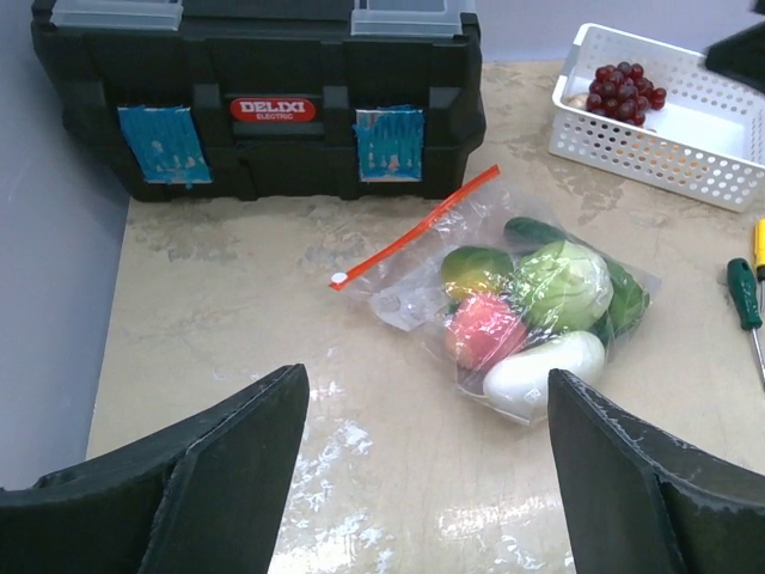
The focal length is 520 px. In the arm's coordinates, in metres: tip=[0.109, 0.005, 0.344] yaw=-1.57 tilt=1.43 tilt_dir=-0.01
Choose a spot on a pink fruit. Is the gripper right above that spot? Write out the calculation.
Pink fruit: at (485, 335)
Spot straight below the gripper: (413, 543)
Gap right in the image ≈ 0.058 m
Gap up in the image ≈ 0.164 m
Image right, in the arm's axes = (cos(yaw), sin(yaw)) = (cos(-1.57), sin(-1.57)) = (0.001, -1.000)
Image up, in the arm's axes = (-sin(yaw), cos(yaw)) = (1.000, 0.001)
Move = gap right · image right + gap up · image up = 0.058 · (0.001, -1.000) + 0.164 · (1.000, 0.001) = (0.164, -0.058) m
Goal = tip + move = (0.109, 0.005) + (0.164, -0.058) = (0.273, -0.053) m
Distance to move = √(0.164² + (-0.058)²) = 0.174 m
Lined up (within 0.02 m)? 0.174 ≥ 0.02, so no
